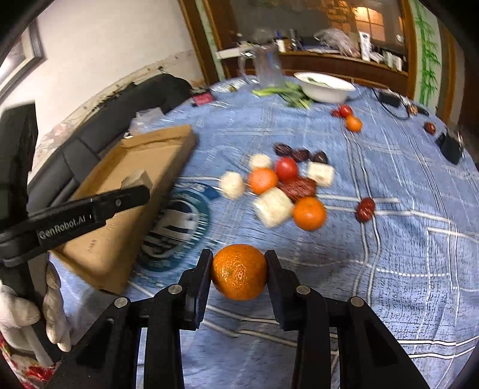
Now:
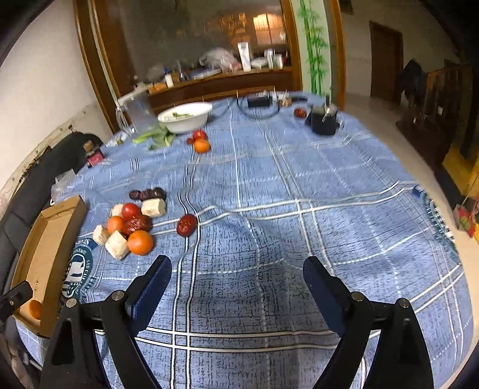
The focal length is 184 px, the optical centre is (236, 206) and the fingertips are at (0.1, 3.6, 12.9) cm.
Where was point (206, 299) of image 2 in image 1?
[385, 301]
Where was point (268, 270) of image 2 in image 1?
[438, 281]
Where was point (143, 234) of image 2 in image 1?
[320, 204]
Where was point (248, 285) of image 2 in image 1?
[420, 292]
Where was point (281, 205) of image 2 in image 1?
[440, 221]
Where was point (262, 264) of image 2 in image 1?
[432, 274]
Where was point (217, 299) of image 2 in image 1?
[394, 302]
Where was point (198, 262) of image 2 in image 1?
[378, 257]
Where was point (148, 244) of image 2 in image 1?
[322, 219]
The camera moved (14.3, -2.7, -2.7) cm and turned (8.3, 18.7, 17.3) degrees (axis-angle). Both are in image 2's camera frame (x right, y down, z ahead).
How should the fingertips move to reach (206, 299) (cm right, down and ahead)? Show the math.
Match in image 1: (385, 301)
Lens distortion: too large to triangulate
Depth by eye ~ 16.2 cm
Right of the camera ~ -3.0 cm
Down from the camera ~ 9.1 cm
Offset = (right, down, depth) - fingertips = (-3.0, 9.1, 16.2) - (0.1, 3.6, 12.9) = (-3.1, 5.5, 3.3) cm
Is that point where the fingertips would close? no
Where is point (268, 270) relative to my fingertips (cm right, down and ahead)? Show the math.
Match in image 1: (438, 281)
Lens distortion: too large to triangulate
Depth by eye ~ 16.8 cm
Right of the camera ~ 3.0 cm
Down from the camera ~ 6.2 cm
Offset = (right, down, depth) - fingertips = (3.0, 6.2, 16.8) - (0.1, 3.6, 12.9) = (2.9, 2.6, 3.9) cm
Is that point where the fingertips would close? no
